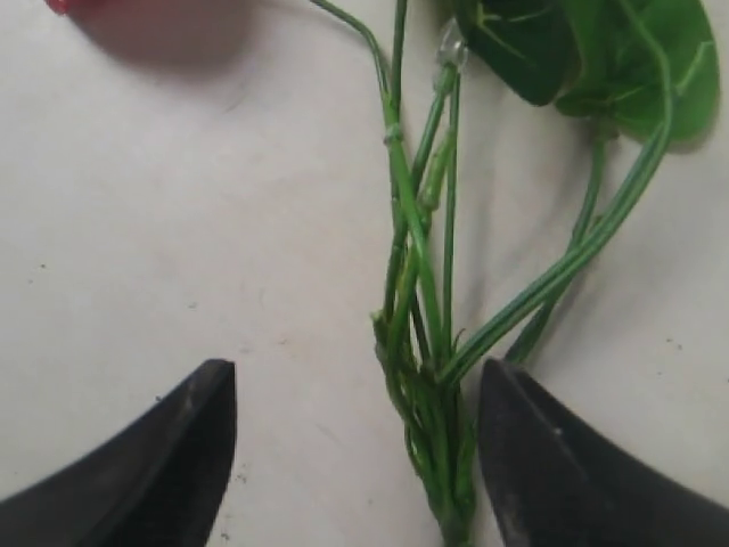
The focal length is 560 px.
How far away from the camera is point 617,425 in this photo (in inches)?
7.59

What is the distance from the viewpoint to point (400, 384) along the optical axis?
180 mm

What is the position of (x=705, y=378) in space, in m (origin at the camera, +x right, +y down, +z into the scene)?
(0.116, 0.044, 0.192)

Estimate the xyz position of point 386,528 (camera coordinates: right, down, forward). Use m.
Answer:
(0.008, 0.096, 0.195)

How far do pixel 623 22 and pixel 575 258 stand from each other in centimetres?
8.8

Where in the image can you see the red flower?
(412, 308)

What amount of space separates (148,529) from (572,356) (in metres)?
0.160

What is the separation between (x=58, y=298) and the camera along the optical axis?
0.700 ft

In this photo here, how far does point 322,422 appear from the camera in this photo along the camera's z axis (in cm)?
20.1

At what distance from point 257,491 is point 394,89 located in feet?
0.503

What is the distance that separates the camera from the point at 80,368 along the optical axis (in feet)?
0.688

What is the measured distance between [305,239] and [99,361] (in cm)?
8.9

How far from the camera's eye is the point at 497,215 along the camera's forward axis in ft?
0.665

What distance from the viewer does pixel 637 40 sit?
0.641ft

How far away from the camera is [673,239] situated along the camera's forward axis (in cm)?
19.7
